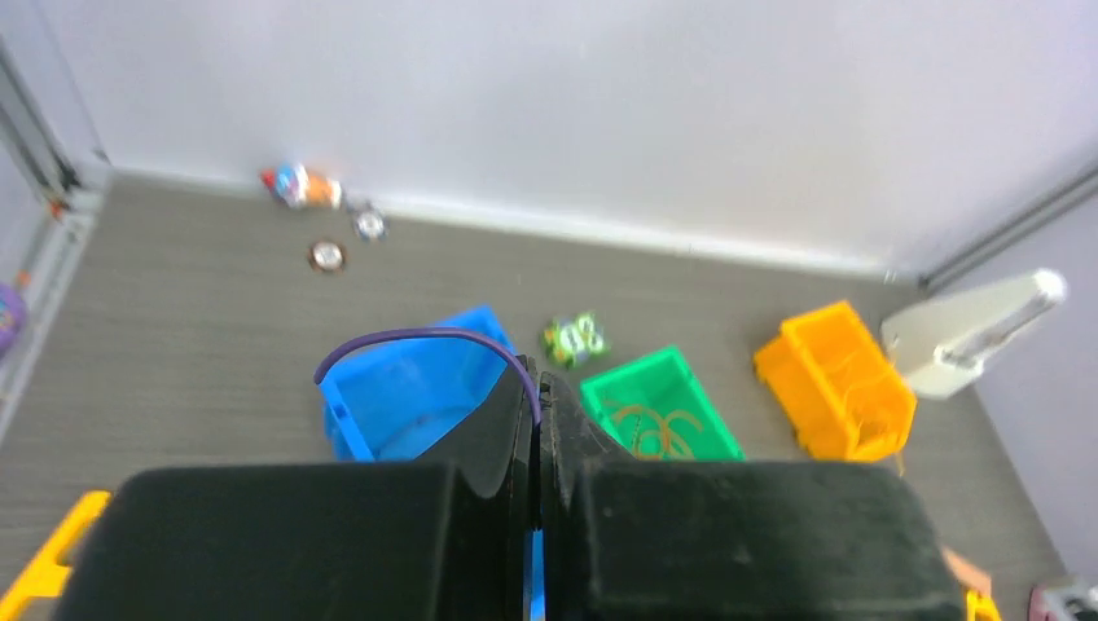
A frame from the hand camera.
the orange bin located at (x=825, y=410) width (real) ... 13.5cm
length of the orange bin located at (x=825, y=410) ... 19.1cm
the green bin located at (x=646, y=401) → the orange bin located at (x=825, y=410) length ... 19.9cm
